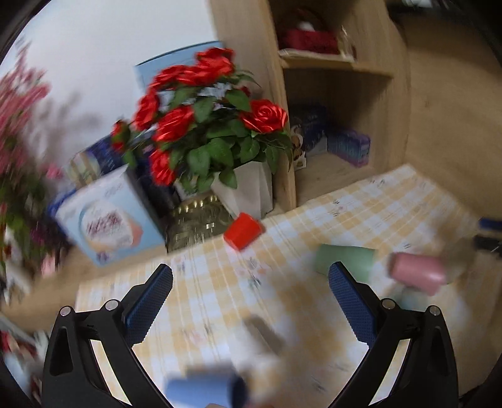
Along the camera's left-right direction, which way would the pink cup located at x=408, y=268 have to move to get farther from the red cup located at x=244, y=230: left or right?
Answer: Right
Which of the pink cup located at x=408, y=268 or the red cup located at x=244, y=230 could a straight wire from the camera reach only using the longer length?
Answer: The red cup
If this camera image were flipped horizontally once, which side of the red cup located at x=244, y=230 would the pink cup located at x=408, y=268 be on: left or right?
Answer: Left
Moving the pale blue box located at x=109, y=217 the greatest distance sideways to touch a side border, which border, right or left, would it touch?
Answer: Right
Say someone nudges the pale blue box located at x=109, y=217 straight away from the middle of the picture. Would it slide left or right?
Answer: Left
